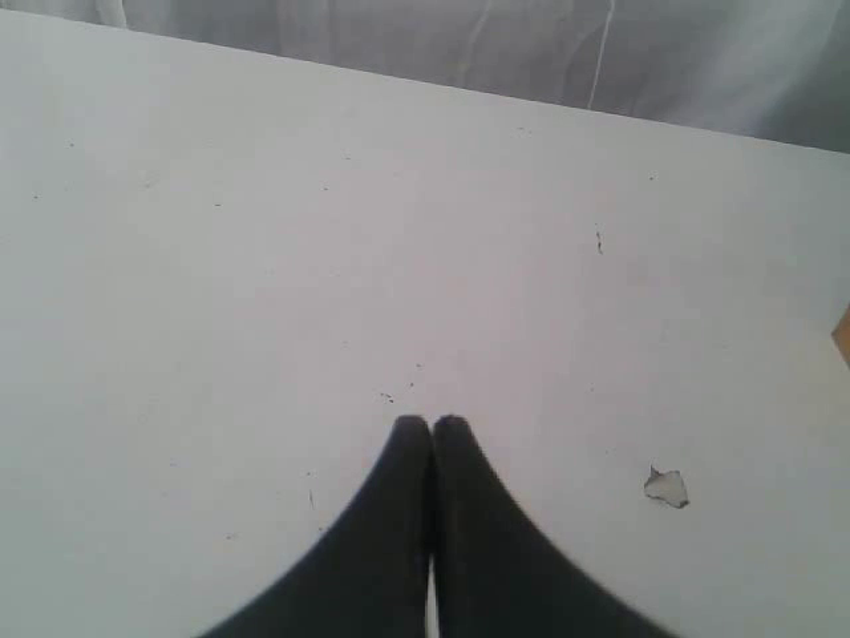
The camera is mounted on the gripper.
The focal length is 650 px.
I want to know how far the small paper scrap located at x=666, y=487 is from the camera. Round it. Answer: ~30 centimetres
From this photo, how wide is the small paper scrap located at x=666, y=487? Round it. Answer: ~2 centimetres
